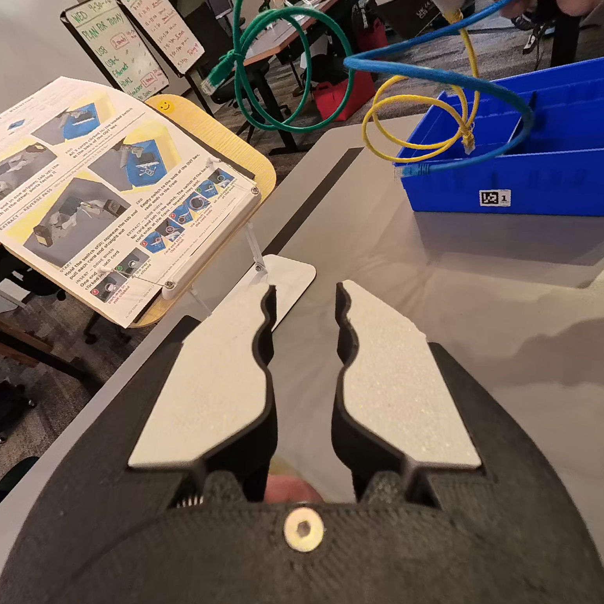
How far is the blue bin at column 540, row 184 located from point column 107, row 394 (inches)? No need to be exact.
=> 31
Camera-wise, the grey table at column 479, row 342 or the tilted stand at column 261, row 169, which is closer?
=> grey table
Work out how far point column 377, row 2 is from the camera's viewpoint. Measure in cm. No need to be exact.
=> 31
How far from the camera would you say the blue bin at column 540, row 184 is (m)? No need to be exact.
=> 0.41
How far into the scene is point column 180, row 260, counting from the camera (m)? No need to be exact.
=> 0.43
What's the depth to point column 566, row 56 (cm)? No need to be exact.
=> 139
